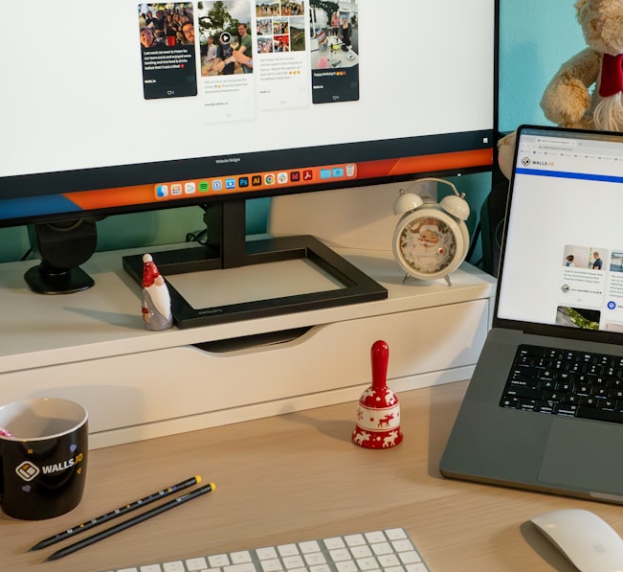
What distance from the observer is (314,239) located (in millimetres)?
1317

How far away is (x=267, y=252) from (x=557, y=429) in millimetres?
423

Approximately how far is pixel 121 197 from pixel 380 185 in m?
0.34

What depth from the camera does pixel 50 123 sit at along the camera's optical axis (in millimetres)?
1082

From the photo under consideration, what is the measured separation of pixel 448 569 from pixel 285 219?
58cm

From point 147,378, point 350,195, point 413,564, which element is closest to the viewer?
point 413,564

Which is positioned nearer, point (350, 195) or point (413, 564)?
point (413, 564)

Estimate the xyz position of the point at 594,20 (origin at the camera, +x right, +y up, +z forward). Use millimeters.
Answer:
(336, 314, 1217)

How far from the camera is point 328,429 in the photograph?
3.65 feet

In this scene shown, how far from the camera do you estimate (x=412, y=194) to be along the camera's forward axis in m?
1.21

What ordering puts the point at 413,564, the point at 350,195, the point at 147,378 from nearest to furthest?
the point at 413,564, the point at 147,378, the point at 350,195

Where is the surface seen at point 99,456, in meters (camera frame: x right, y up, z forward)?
(-0.22, -0.17, 1.06)

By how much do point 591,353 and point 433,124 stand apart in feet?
1.10

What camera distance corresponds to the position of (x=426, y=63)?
123cm

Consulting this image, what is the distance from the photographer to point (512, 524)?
36.7 inches

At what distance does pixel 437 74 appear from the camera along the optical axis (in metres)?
1.24

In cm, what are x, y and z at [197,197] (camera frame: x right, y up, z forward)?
(-13, 10, 117)

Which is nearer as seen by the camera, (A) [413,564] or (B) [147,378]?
(A) [413,564]

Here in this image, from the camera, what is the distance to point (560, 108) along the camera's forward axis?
4.22 feet

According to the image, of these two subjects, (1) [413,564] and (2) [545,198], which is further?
(2) [545,198]

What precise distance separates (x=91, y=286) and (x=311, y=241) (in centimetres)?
28

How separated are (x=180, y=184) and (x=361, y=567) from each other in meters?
0.49

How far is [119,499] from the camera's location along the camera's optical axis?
983 millimetres
